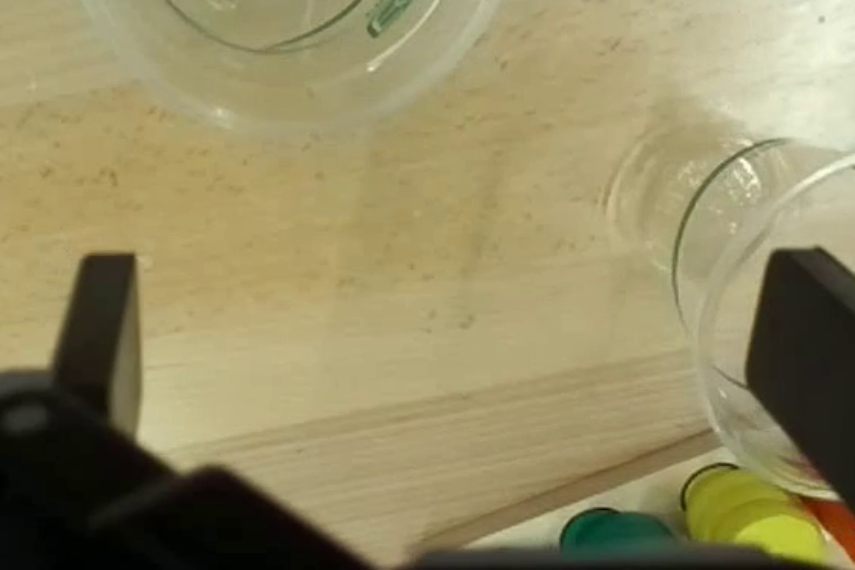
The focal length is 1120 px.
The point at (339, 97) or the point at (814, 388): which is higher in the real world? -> The point at (814, 388)
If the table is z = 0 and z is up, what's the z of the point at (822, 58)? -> Approx. 0.0 cm
